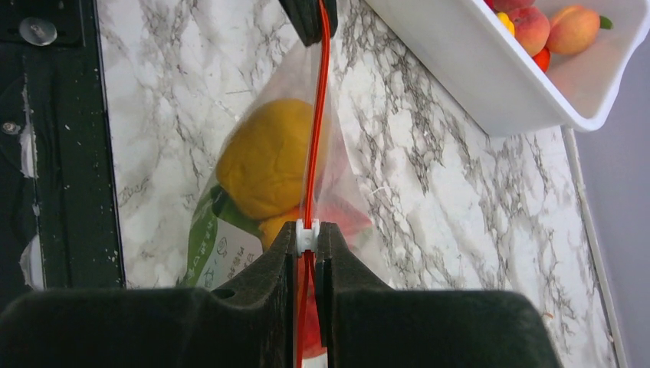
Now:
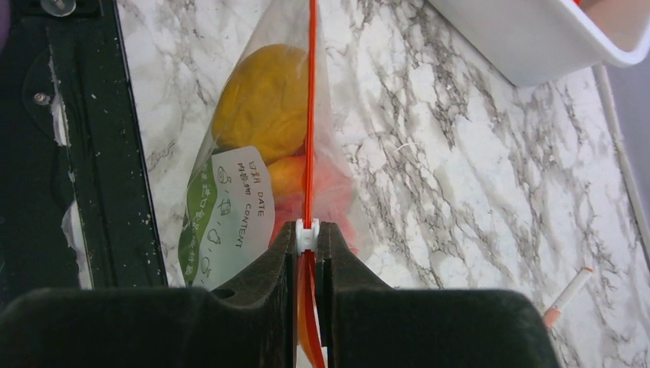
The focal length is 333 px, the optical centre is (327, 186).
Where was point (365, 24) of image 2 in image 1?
[348, 68]
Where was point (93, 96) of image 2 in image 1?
[67, 127]
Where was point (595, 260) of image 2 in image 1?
[556, 305]
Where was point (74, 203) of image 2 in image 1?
[36, 238]
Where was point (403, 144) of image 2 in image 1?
[378, 188]
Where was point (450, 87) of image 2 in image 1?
[427, 133]
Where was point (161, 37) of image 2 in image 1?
[143, 70]
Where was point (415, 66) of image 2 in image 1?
[395, 111]
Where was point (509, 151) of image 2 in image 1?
[480, 197]
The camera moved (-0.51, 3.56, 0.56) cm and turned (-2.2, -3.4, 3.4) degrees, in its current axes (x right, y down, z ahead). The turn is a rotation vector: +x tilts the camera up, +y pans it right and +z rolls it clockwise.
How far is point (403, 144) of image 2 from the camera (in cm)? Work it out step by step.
In image 1: (378, 188)
Lens distortion: small
Corrected for the turn = (378, 188) rotated by (2.2, 3.4, -3.4) degrees = (398, 172)
Shift in y = 172 - 144 = 28 px
Pixels from centre = 172 - 186 = -14 px
Depth = (focal length * move down - pixels from centre * move ahead) / shift = (333 * 3.56 - (-14) * 0.56) / 28 = (1185.48 - (-7.84)) / 28 = 1193.32 / 28 = 42.6 cm
